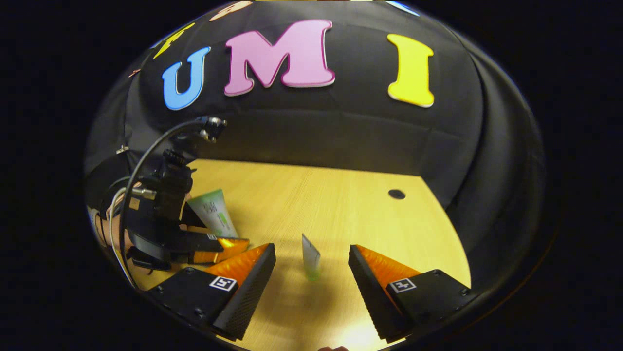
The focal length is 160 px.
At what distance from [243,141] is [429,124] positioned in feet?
2.217

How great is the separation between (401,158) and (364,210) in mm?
267

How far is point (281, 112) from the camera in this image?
0.443 m

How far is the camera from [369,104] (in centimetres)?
38.3

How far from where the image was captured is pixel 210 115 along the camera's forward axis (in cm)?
46.8

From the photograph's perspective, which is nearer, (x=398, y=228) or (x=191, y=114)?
(x=398, y=228)

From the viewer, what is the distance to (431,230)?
0.273m

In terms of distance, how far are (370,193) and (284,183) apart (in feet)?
0.874

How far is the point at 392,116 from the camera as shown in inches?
15.37

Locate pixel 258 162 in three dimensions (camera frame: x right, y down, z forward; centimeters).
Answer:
(-23.1, -8.2, 62.3)

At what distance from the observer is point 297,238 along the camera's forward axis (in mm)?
301

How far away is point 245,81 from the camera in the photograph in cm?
37.6

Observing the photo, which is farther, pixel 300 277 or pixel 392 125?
pixel 392 125

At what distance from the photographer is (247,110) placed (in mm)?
448

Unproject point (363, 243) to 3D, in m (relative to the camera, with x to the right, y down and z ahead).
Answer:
(0.103, 0.145, 0.280)

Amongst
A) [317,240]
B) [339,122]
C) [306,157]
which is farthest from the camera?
[306,157]

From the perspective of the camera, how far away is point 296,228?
32.5 centimetres

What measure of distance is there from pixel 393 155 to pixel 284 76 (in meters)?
0.457

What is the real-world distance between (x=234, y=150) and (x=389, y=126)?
0.591 m

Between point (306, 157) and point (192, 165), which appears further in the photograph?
point (192, 165)

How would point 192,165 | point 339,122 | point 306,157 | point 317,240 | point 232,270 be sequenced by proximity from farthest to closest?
point 192,165, point 306,157, point 339,122, point 317,240, point 232,270

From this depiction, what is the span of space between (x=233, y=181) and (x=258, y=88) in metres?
0.372

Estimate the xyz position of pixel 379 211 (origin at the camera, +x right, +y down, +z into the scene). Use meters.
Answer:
(0.169, 0.090, 0.360)
